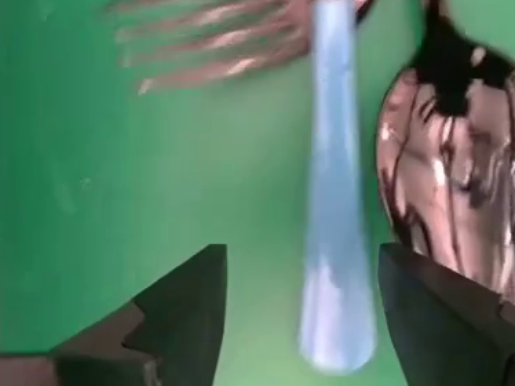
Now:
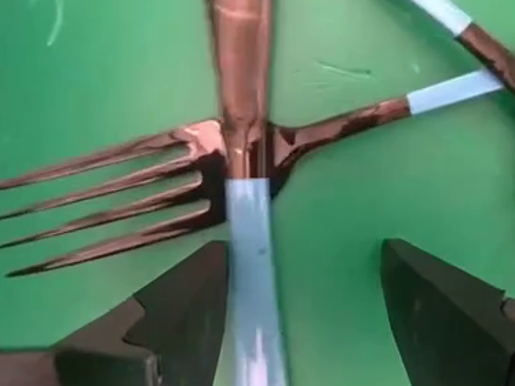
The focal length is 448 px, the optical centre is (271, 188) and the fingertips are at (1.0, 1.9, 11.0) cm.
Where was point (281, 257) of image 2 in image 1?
[365, 78]
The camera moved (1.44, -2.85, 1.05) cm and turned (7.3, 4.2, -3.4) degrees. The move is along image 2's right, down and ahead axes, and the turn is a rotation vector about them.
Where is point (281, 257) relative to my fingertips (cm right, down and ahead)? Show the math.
In image 1: (365, 78)
Lens distortion: small
Corrected for the turn = (365, 78) rotated by (-7.3, -4.2, 3.4) degrees = (334, 143)
Parallax in y = 143 - 257 = -114 px
Pixels from centre = 143 - 188 = -45 px
Depth = (focal length · move down - pixels from centre · move ahead) / parallax = (448 · (-2.85) - (-45) · 1.05) / (-114) = (-1276.8 - (-47.25)) / (-114) = -1229.55 / (-114) = 10.8 cm
Right of the camera = (x - centre x) · depth / focal length = (281 - 271) · 10.8 / 448 = 0.2 cm
Down from the camera = (y - centre y) · depth / focal length = (257 - 188) · 10.8 / 448 = 1.7 cm
Offset = (right, down, depth) - fingertips = (0.2, 1.7, 10.8) - (1.0, 1.9, 11.0) = (-0.8, -0.2, -0.2) cm
Would closing now pinch that exact spot? yes
